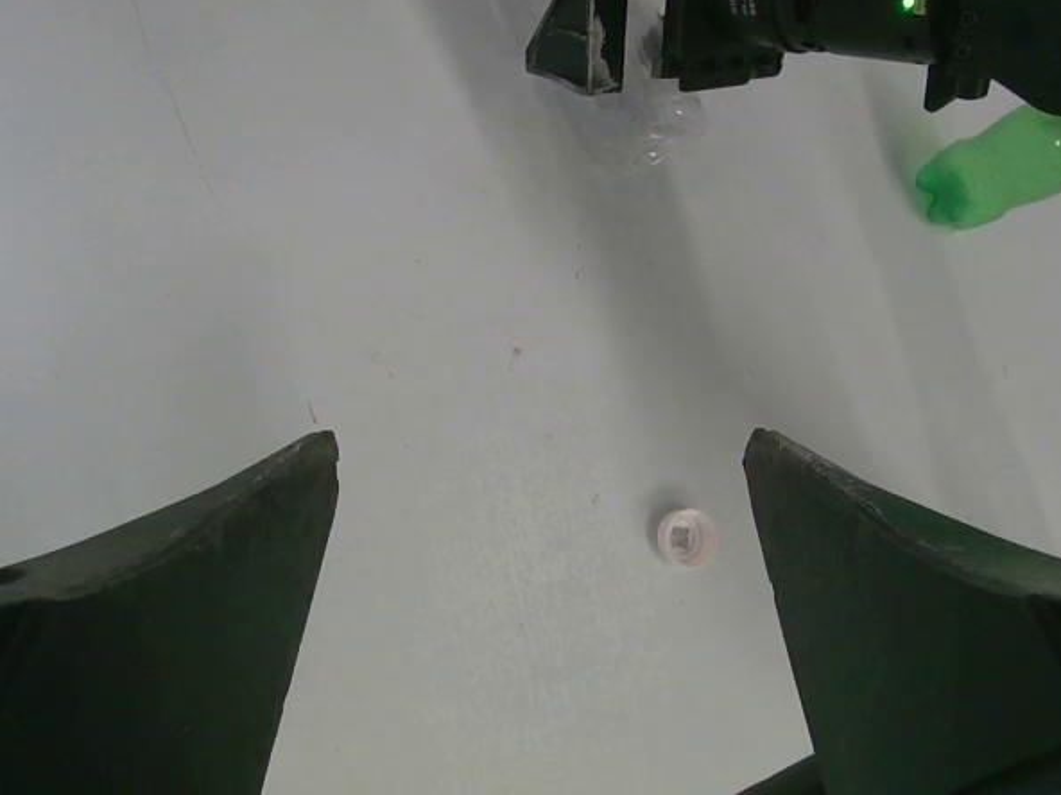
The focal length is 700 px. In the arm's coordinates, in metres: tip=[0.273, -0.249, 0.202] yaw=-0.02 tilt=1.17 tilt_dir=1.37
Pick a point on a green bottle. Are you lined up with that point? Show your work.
Green bottle: at (1035, 154)
Where the gripper would land, going straight down: (393, 506)
Error right in the picture ≈ 0.364 m
Error up in the picture ≈ 0.209 m
Picture right, in the arm's axes = (cos(yaw), sin(yaw)) = (cos(-0.02), sin(-0.02)) = (1.000, -0.020)
Picture up, in the arm's axes = (-sin(yaw), cos(yaw)) = (0.020, 1.000)
Move = error right * picture right + error up * picture up = 0.364 * (1.000, -0.020) + 0.209 * (0.020, 1.000) = (0.368, 0.202) m
Target = tip + move = (0.273, -0.249) + (0.368, 0.202) = (0.641, -0.047) m
Length of the move = sqrt(0.368^2 + 0.202^2) = 0.420 m
Lined up (within 0.02 m)? 0.420 >= 0.02, so no
